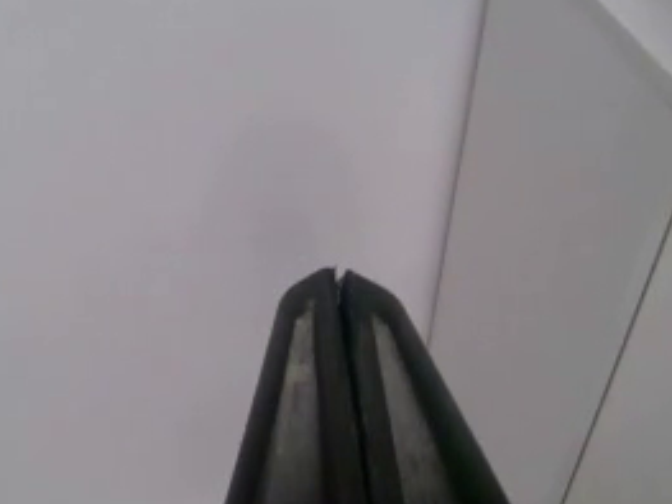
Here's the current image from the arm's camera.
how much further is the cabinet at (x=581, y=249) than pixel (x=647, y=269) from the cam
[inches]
About 2.8 in.

